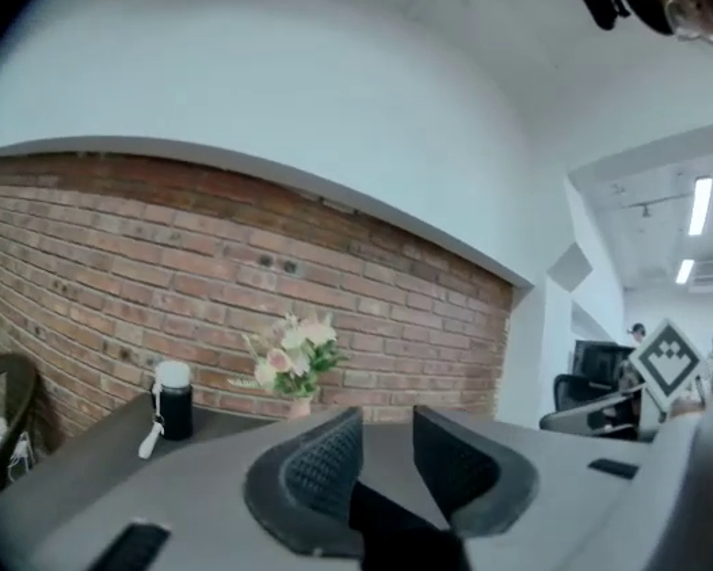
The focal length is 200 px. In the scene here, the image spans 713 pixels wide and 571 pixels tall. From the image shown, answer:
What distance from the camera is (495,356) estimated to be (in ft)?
2.73

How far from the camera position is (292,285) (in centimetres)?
60.3

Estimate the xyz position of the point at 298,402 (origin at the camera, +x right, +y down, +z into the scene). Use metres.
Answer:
(-0.143, 0.274, 0.438)

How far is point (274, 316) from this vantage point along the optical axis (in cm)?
57.6

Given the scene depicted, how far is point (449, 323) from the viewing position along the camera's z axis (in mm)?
763

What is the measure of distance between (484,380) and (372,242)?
0.82 metres

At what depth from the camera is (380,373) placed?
0.65 metres

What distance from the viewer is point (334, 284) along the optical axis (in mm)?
643

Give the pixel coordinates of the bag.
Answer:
[416,566]

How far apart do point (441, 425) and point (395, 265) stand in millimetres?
665

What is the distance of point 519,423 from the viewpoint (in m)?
0.66

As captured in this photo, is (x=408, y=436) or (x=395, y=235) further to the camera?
(x=395, y=235)

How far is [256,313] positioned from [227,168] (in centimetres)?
44.0

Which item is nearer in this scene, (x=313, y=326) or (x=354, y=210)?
(x=313, y=326)

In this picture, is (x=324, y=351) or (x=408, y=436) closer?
(x=324, y=351)

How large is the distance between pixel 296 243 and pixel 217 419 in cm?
54.7

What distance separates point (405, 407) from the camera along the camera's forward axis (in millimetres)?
653

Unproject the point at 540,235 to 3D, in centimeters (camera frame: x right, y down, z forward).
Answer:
(94.3, -28.7, 80.8)
